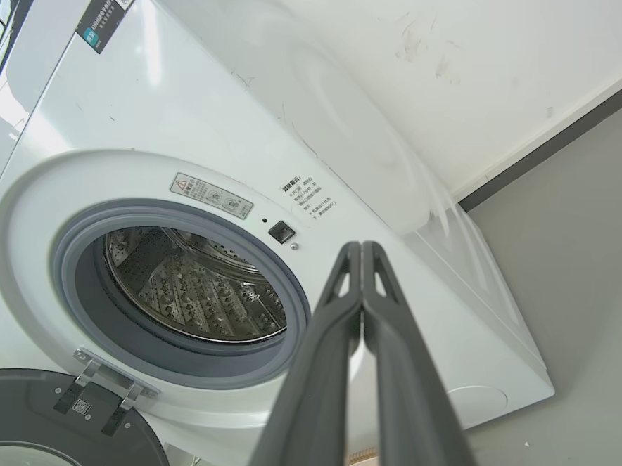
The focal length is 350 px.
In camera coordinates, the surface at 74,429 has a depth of 531 millimeters.
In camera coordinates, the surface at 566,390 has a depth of 485 millimeters.
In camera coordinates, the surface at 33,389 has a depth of 523 millimeters.
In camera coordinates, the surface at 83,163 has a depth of 383 millimeters.
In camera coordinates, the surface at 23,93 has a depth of 340 millimeters.
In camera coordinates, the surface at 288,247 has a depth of 409 millimeters.
